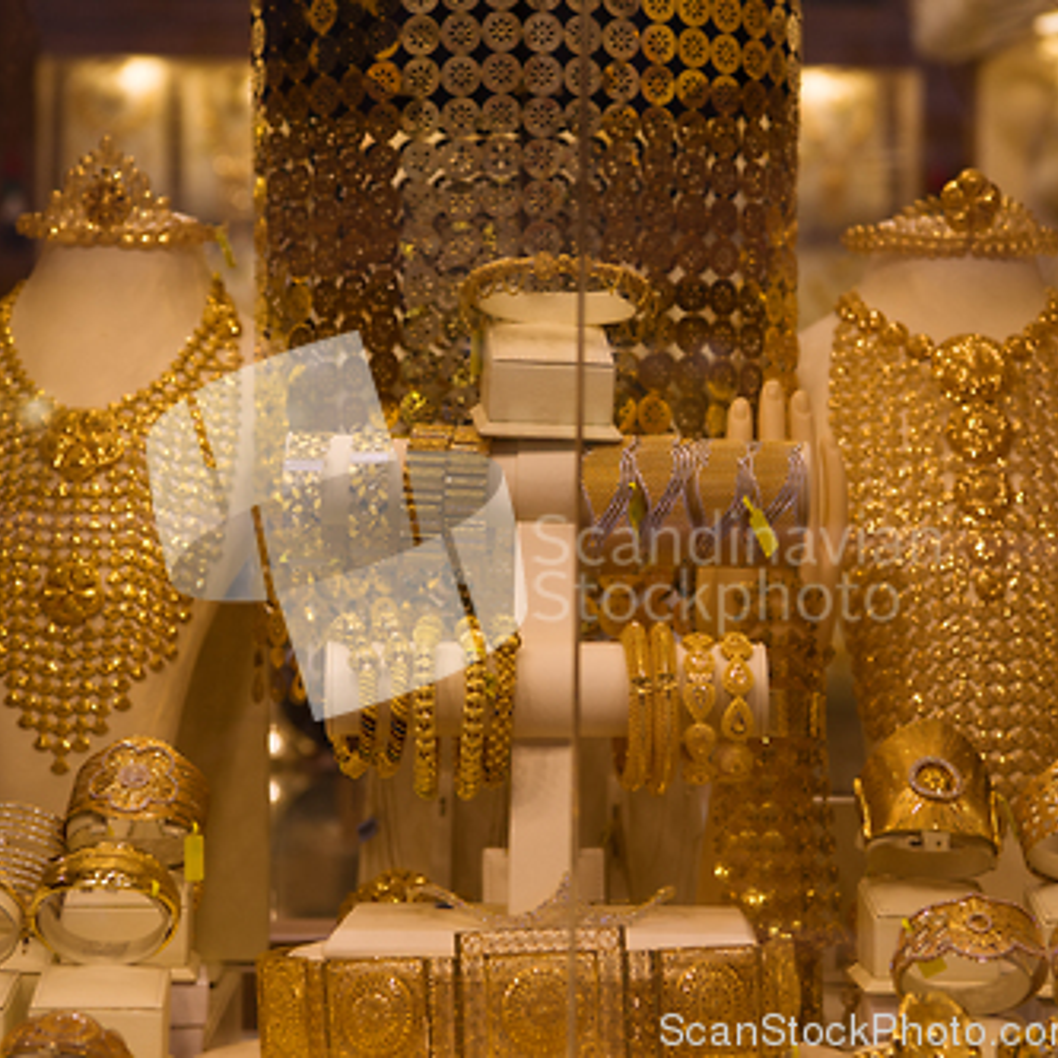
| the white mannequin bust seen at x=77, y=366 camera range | 1.13 m |
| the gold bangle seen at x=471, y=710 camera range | 1.05 m |
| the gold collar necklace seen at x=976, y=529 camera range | 1.13 m |
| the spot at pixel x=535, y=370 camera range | 1.06 m |
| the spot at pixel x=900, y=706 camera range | 1.13 m |
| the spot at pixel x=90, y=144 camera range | 1.10 m |
